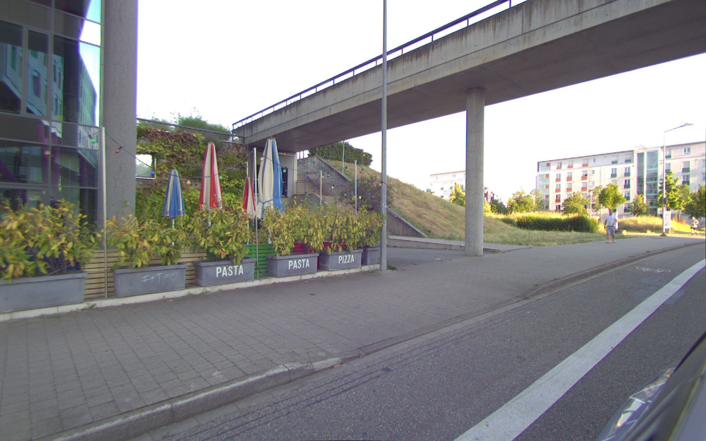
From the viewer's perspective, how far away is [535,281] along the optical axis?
24.8 ft

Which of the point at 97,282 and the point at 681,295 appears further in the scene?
the point at 681,295

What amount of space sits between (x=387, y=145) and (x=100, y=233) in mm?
6148

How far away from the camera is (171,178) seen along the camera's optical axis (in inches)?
614

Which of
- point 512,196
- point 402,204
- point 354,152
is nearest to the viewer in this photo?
point 402,204

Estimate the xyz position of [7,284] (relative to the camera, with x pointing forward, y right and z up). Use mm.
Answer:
(4647, -4338, -838)

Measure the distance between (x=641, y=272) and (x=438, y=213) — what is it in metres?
16.4

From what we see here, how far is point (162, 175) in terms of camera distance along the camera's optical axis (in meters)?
18.6

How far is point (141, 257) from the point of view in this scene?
5554mm

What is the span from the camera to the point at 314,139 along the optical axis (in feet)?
68.3

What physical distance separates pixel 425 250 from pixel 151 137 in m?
14.4

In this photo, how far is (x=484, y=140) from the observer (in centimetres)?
1237

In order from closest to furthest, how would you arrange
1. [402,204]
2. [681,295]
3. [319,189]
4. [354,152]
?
1. [681,295]
2. [402,204]
3. [319,189]
4. [354,152]

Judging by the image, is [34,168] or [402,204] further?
[402,204]

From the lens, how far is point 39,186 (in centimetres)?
1146

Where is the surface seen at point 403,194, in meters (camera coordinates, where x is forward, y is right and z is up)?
(27.04, 4.12, 1.54)

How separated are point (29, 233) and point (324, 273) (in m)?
5.01

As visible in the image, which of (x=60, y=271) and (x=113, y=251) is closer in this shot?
(x=60, y=271)

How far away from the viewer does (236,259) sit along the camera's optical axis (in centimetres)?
656

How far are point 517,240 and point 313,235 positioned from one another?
13.4 m

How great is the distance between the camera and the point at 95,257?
5.64 meters

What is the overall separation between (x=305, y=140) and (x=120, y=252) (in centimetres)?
1580

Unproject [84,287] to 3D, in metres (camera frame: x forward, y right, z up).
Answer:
(5.59, -4.05, -1.05)
